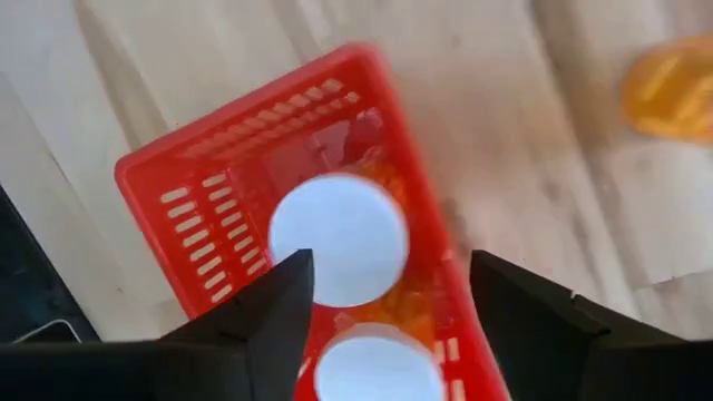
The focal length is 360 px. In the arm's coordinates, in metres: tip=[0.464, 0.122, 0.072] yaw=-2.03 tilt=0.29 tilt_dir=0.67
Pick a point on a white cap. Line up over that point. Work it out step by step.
White cap: at (338, 217)
Spot straight below the gripper: (400, 256)
Gap right in the picture ≈ -0.020 m
Gap up in the picture ≈ 0.011 m
Picture right, in the arm's axes = (cos(yaw), sin(yaw)) = (cos(-2.03), sin(-2.03)) = (-0.443, -0.896)
Picture up, in the arm's axes = (-sin(yaw), cos(yaw)) = (0.896, -0.443)
Move = gap right × picture right + gap up × picture up = -0.020 × (-0.443, -0.896) + 0.011 × (0.896, -0.443) = (0.019, 0.013) m
Target = tip + move = (0.464, 0.122) + (0.019, 0.013) = (0.483, 0.135) m
Length of the move = √(0.019² + 0.013²) = 0.023 m
Lined up already (within 0.02 m)? 0.023 ≥ 0.02, so no
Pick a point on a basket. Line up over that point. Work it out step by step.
Basket: at (206, 179)
Spot straight below the gripper: (400, 256)
Gap right in the picture ≈ -0.103 m
Gap up in the picture ≈ 0.012 m
Picture right, in the arm's axes = (cos(yaw), sin(yaw)) = (cos(-2.03), sin(-2.03)) = (-0.443, -0.896)
Picture up, in the arm's axes = (-sin(yaw), cos(yaw)) = (0.896, -0.443)
Move = gap right × picture right + gap up × picture up = -0.103 × (-0.443, -0.896) + 0.012 × (0.896, -0.443) = (0.056, 0.087) m
Target = tip + move = (0.464, 0.122) + (0.056, 0.087) = (0.520, 0.209) m
Length of the move = √(0.056² + 0.087²) = 0.103 m
Lined up already (within 0.02 m)? 0.103 ≥ 0.02, so no
